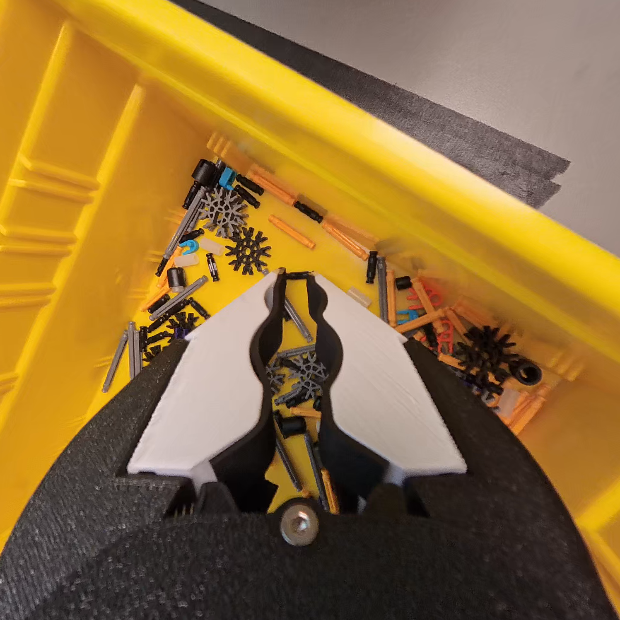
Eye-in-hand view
* **pixel (44, 616)–pixel (177, 441) distance (centimeters):** 3.0
* **pixel (292, 332) camera depth (centimeters):** 16.2
* **farther from viewpoint pixel (560, 338) vs pixel (44, 616):** pixel (560, 338)
* **pixel (116, 14) distance to camera (centimeters):** 6.2
* **pixel (177, 441) depth (centimeters):** 6.7
